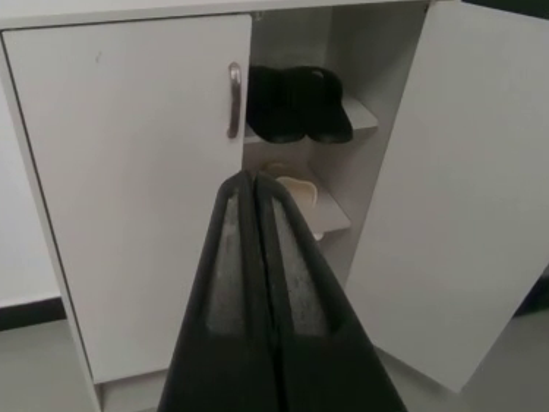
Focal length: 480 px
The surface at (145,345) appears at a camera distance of 0.76 metres.
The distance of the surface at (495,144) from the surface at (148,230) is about 0.44 metres.
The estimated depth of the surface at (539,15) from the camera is 0.64 metres.
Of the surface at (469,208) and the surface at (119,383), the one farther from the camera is the surface at (119,383).
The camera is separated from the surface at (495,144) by 0.62 metres.
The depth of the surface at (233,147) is 0.57 metres.
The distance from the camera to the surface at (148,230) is 0.60 metres.
